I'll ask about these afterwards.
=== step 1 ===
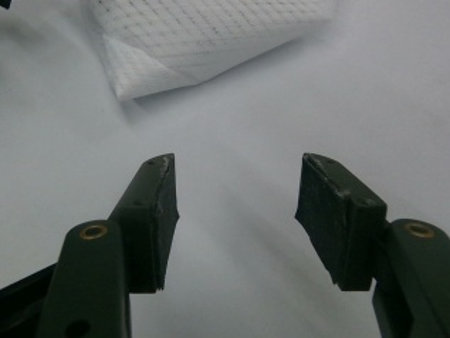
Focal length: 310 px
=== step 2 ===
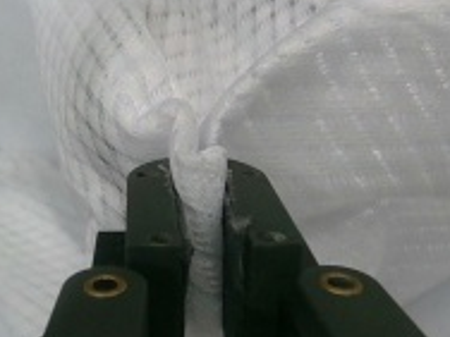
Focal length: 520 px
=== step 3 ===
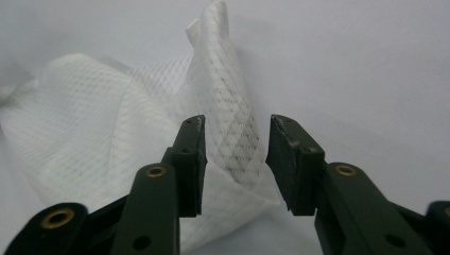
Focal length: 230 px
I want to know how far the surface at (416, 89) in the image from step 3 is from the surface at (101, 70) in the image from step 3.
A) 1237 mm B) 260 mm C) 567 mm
B
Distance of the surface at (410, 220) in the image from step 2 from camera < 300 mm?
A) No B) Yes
B
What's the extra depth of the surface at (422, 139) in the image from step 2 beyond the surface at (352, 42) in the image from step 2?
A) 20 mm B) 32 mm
A
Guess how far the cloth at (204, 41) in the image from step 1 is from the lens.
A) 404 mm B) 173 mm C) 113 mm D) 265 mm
B
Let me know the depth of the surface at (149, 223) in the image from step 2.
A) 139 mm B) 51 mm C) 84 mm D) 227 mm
C
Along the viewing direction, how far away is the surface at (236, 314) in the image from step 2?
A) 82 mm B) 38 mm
A
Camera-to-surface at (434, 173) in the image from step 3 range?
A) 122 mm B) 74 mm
A
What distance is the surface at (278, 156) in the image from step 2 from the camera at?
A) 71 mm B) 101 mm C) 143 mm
C
